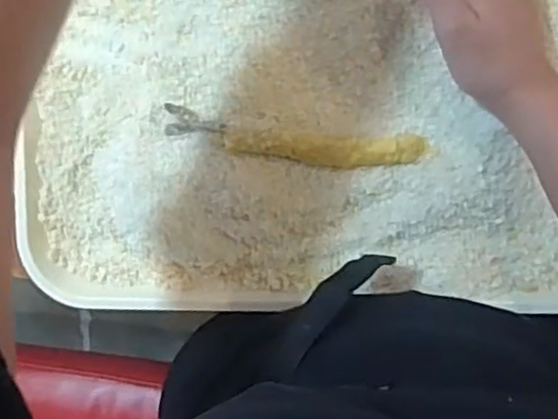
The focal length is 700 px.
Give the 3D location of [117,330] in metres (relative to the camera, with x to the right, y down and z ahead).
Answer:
(-0.306, 0.228, 1.334)

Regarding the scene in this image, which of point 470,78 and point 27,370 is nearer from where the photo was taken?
point 470,78

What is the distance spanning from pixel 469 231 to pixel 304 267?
0.11m

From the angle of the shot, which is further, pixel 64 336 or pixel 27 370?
pixel 64 336

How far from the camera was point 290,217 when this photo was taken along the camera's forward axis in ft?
1.55

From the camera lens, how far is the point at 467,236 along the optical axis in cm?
47.0

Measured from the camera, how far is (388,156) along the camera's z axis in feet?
1.49

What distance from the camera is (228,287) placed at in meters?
0.48

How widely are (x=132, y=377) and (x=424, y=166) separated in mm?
490

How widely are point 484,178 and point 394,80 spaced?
0.09m

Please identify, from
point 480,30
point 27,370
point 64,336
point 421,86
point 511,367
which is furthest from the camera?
point 64,336

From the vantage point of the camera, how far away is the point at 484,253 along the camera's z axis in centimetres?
46.9

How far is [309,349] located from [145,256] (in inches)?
6.38

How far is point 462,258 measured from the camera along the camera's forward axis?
468mm

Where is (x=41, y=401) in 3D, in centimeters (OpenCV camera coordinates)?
(-26.1, 21.0, 77.6)

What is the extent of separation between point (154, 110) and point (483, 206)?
8.92 inches

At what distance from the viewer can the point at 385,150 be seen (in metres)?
0.45

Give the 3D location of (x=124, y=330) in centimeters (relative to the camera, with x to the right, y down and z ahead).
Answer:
(-29.2, 22.8, 133.4)

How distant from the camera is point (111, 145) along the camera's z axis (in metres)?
0.48

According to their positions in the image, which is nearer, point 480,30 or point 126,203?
point 480,30

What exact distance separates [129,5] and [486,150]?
0.26 meters

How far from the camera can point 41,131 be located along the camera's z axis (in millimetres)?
490

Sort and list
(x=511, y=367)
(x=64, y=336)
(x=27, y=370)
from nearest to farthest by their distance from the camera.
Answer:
(x=511, y=367)
(x=27, y=370)
(x=64, y=336)
